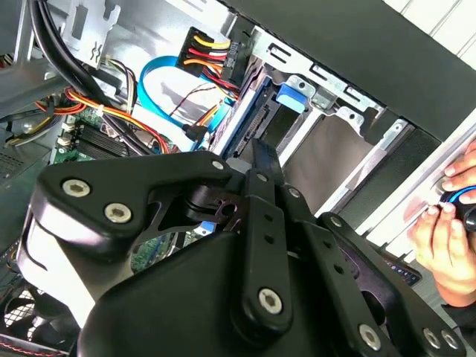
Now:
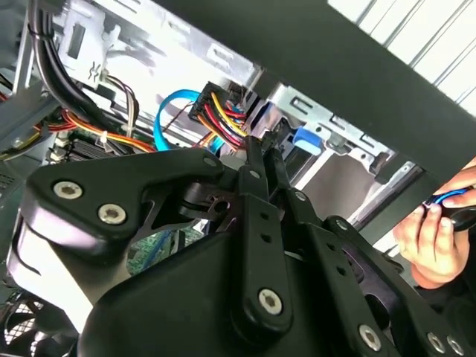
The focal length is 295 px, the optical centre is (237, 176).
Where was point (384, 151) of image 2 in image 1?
[371, 106]
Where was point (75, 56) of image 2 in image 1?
[78, 37]
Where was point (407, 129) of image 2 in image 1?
[393, 77]
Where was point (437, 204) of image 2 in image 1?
[452, 202]
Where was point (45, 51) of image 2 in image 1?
[39, 12]
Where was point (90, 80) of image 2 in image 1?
[92, 61]
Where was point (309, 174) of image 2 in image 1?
[297, 138]
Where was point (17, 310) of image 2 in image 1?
[20, 296]
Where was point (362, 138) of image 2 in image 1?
[346, 91]
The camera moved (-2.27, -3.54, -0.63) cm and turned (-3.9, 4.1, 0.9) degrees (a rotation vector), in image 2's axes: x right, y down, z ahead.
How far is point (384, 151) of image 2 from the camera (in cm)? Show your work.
In image 1: (371, 106)
Lens distortion: small
Without the rotation = (371, 106) rotated by (3.9, -4.1, -0.9) degrees = (347, 85)
Parallax in y = 85 - 151 = -66 px
Pixels from centre = 85 - 176 = -91 px
Depth = (focal length * move down - pixels from centre * move ahead) / parallax = (295 * (-3.54) - (-91) * (-0.63)) / (-66) = (-1044.3 - 57.33) / (-66) = -1101.63 / (-66) = 16.7 cm
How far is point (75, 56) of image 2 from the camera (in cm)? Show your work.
In image 1: (78, 37)
Lens distortion: small
Without the rotation = (78, 37) rotated by (3.9, -4.1, -0.9) degrees = (41, 8)
Parallax in y = 8 - 56 = -48 px
Pixels from centre = 8 - 176 = -168 px
Depth = (focal length * move down - pixels from centre * move ahead) / parallax = (295 * (-3.54) - (-168) * (-0.63)) / (-48) = (-1044.3 - 105.84) / (-48) = -1150.14 / (-48) = 24.0 cm
